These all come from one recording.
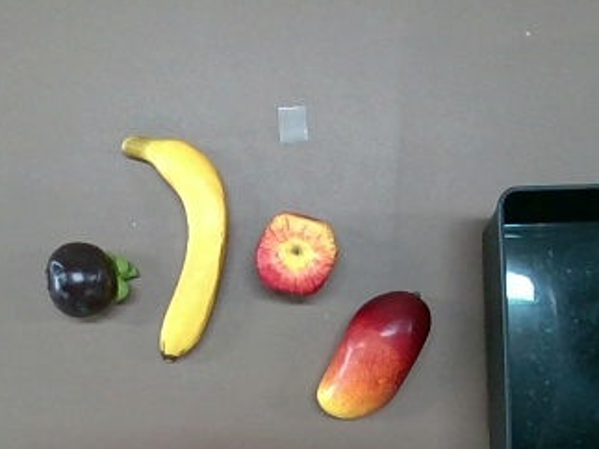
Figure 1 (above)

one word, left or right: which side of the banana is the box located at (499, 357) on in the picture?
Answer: Right.
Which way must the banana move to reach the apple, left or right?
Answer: Right.
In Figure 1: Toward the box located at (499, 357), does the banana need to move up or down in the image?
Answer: Down.
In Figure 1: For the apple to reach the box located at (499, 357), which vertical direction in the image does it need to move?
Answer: Down.
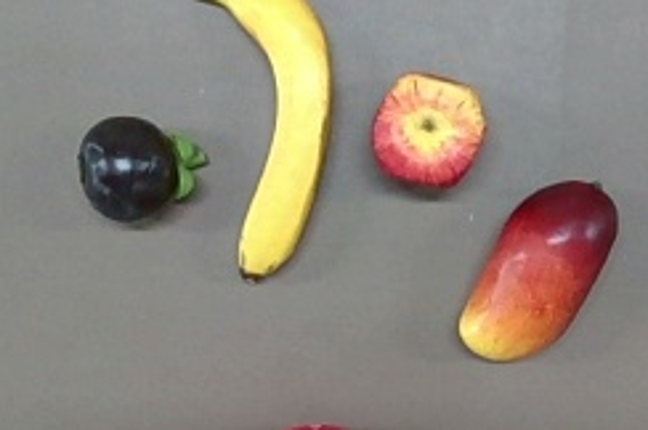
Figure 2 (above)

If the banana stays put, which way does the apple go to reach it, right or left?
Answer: Left.
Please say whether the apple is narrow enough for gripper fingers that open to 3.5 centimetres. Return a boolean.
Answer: False
